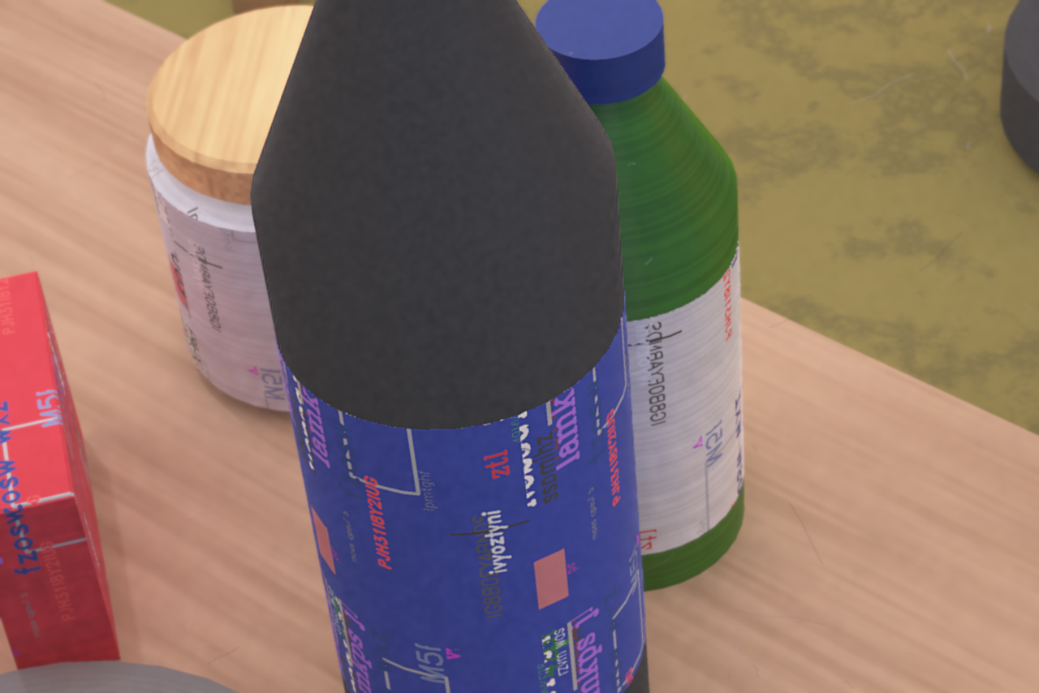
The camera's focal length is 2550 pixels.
real distance the surface at (307, 411) to the surface at (588, 612) - 8.5 cm
closest between the surface at (134, 272) and the surface at (726, 252) - the surface at (726, 252)
3D dist the surface at (134, 272) to the surface at (360, 154) - 31.8 cm
